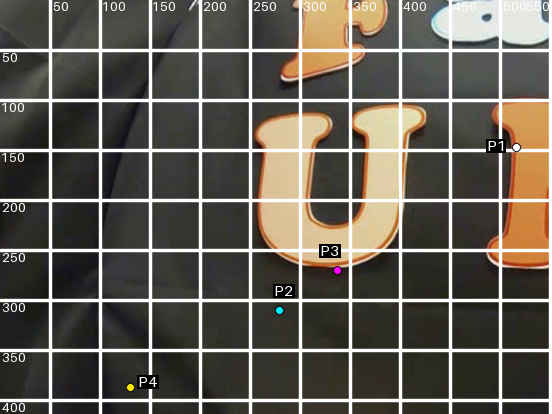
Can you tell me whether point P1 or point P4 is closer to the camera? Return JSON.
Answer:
{"estimate": "point P1"}
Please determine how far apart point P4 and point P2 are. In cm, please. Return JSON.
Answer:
{"estimate_cm": 36.6}
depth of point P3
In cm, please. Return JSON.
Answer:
{"estimate_cm": 65.9}
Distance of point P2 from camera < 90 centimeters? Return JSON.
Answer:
{"estimate": true}
